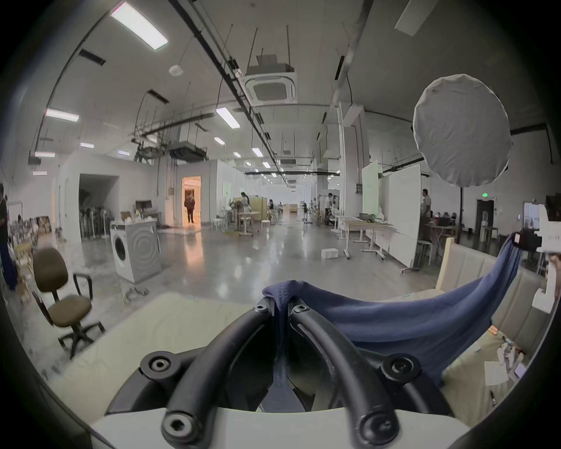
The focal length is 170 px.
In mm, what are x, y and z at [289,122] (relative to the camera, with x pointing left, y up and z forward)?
(-387, 4741, 6712)

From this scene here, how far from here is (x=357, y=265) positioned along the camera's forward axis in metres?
2.71

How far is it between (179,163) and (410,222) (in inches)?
342.27

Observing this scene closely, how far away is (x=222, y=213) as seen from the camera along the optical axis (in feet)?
22.45

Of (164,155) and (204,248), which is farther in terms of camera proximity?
(164,155)

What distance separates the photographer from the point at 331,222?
735.5cm

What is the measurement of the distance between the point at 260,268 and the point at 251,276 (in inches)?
13.71

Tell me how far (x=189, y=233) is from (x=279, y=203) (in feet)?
13.80

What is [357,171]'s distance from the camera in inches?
210.30

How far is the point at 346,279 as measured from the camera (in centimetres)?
221.2

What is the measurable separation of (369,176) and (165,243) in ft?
19.03

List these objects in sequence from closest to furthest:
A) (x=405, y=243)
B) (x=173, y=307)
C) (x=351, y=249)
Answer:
(x=173, y=307) < (x=405, y=243) < (x=351, y=249)

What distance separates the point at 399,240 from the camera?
2.64 metres

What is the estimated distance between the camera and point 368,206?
381.9 cm

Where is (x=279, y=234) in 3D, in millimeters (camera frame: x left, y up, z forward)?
(49, -316, 5437)

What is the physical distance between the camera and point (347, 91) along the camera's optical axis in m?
4.17

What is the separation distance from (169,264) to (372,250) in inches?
167.47

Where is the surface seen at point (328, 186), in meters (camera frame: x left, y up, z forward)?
(-2.230, 1.812, 7.425)

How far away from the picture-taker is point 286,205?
25.354 ft

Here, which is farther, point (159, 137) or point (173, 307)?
point (159, 137)

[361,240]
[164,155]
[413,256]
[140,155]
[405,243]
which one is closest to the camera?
[413,256]

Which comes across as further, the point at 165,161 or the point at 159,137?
the point at 165,161

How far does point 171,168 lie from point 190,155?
4.322ft
